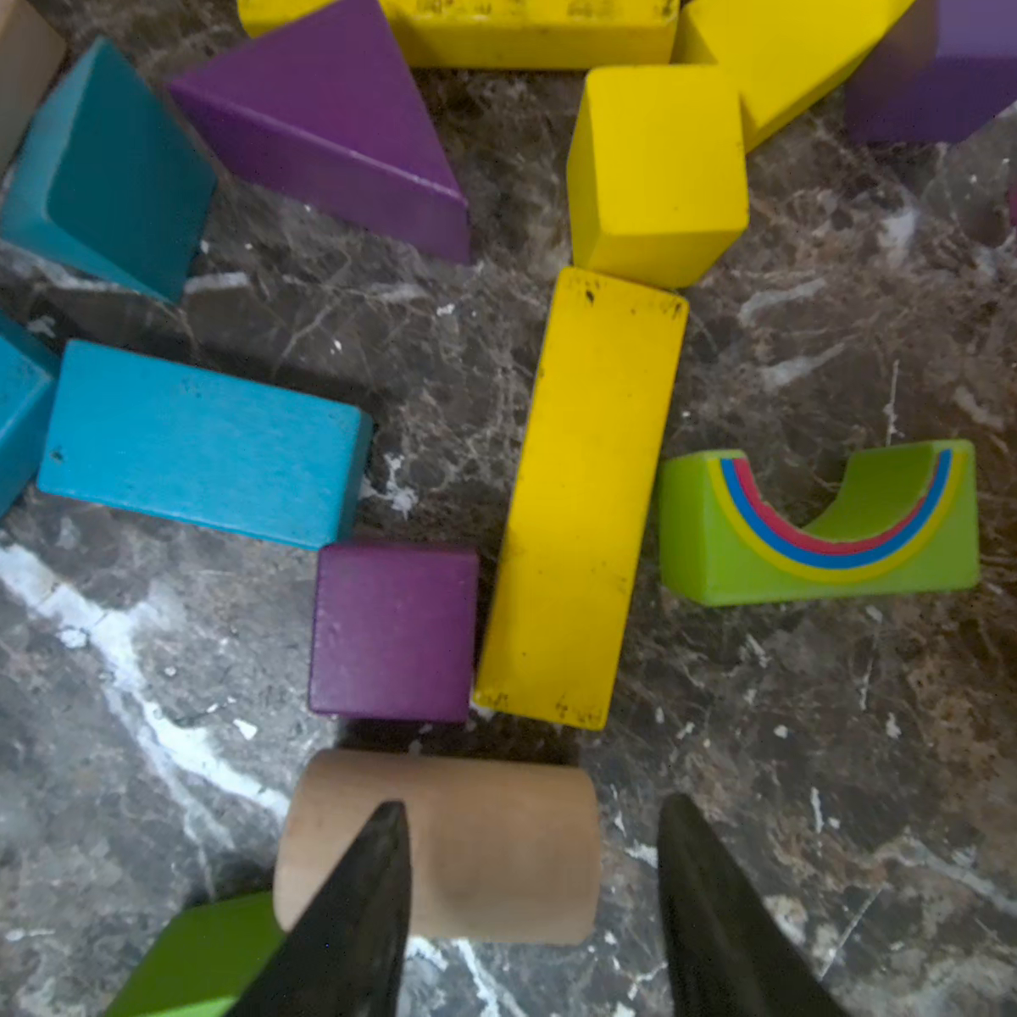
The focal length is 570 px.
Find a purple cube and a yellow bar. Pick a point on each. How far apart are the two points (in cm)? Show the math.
Purple cube: pixel (397, 595), depth ≈ 10.5 cm
Yellow bar: pixel (612, 347), depth ≈ 12.3 cm
Offset across the image ≈ 6.3 cm
Depth offset = 12.3 − 10.5 = 1.8 cm
Total distance = √(offset across the image² + depth offset²) = √(6.3² + 1.8²) = 6.6 cm
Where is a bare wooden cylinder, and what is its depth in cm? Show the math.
Position in the image: (504, 820)
Edges: (283, 837), (600, 858)
Apparent span = √((600 − 283)² + (858 − 837)²) = 318 px
Physical span ≈ 5.9 cm
Distance = focal length × physical span ÷ apparent span = 570 × 5.9 ÷ 318 = 10.6 cm
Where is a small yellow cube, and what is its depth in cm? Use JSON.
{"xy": [657, 150], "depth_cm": 10.9}
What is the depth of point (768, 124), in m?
0.13
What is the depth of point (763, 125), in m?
0.13
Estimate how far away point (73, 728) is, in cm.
12.8
